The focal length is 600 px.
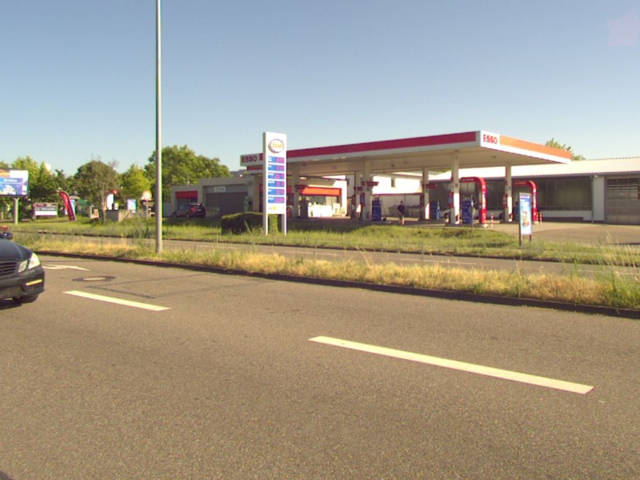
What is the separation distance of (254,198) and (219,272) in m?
48.0

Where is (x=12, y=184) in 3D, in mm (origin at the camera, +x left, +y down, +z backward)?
(31367, -5572, -61497)

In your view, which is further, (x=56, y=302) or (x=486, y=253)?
(x=486, y=253)

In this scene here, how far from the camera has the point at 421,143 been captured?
39735 mm

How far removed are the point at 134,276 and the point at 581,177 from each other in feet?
167

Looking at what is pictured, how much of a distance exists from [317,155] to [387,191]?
3330 cm

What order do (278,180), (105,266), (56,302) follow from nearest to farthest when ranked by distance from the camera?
(56,302), (105,266), (278,180)

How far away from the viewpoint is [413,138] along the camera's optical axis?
4011cm

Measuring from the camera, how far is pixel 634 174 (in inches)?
2037

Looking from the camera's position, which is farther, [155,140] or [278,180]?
[278,180]

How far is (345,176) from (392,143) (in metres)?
23.4

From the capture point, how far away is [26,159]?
78.1 metres

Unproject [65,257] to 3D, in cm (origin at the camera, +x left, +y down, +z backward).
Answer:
(766, 50, -1826)

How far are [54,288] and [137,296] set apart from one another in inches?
92.6

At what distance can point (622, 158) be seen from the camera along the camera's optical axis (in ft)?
203

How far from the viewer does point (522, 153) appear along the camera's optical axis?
41.3 metres

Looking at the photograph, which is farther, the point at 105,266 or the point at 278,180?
the point at 278,180

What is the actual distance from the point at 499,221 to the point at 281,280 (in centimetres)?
5133

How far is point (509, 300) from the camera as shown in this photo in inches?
354

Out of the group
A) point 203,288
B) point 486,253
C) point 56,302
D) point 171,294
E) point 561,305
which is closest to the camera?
point 561,305

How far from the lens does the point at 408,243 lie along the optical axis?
2991 cm

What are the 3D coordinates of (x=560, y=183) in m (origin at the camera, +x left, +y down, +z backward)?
(-23.08, -5.23, -56.75)

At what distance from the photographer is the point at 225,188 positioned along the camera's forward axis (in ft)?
212
